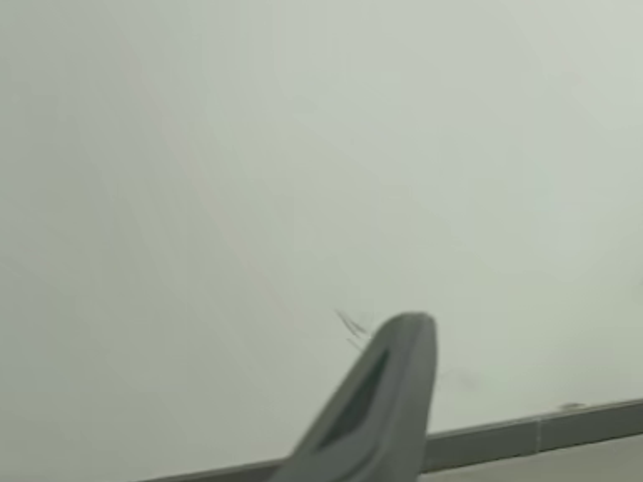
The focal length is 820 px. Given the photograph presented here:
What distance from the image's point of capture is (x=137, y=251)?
2.398 feet

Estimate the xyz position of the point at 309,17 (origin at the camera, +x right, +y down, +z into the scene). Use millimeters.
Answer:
(-6, -164, 639)

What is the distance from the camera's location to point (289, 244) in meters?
0.729

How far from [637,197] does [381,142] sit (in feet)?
0.776

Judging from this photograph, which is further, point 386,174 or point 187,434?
point 187,434

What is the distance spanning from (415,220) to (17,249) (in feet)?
0.989

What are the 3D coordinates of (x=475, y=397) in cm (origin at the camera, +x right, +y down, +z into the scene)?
(14.9, 15.9, 81.9)

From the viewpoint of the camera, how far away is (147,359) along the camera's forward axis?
0.782 m

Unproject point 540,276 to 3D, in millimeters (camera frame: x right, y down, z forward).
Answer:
(199, 32, 748)

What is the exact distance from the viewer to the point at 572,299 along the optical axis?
762mm

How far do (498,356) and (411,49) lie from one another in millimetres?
315

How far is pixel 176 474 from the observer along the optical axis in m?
0.846

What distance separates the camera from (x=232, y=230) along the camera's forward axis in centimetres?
72.3

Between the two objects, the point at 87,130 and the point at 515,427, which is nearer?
the point at 87,130

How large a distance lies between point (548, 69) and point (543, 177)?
0.322ft

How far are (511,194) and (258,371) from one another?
28.2 cm

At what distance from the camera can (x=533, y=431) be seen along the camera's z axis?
83.8cm

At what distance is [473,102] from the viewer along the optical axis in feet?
2.190

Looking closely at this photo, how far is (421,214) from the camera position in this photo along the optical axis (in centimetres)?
71.6

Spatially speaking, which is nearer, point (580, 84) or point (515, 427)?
point (580, 84)

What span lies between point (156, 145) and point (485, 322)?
0.318 meters
